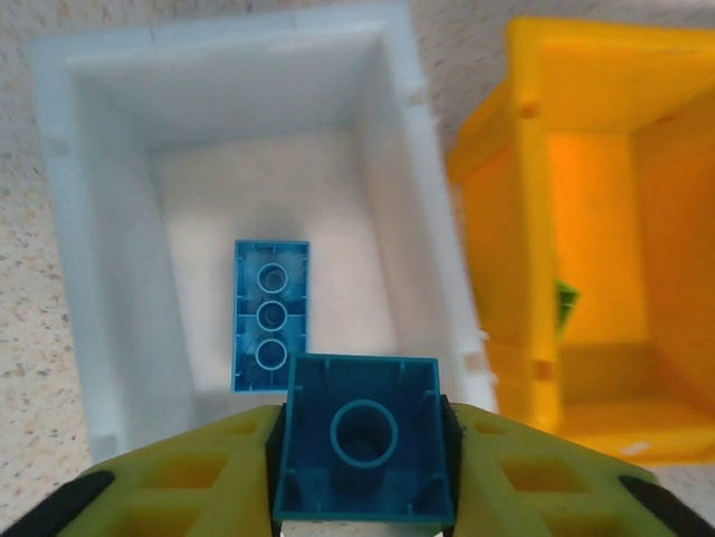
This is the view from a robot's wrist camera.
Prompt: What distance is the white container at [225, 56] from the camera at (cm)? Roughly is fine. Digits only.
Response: 15

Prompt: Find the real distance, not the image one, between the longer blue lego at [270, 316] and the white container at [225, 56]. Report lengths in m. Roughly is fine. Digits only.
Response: 0.10

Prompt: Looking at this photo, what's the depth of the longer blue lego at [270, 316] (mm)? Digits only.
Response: 182

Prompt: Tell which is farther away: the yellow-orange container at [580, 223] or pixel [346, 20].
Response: yellow-orange container at [580, 223]

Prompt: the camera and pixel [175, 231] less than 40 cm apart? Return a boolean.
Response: True

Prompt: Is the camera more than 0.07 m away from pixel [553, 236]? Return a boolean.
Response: True

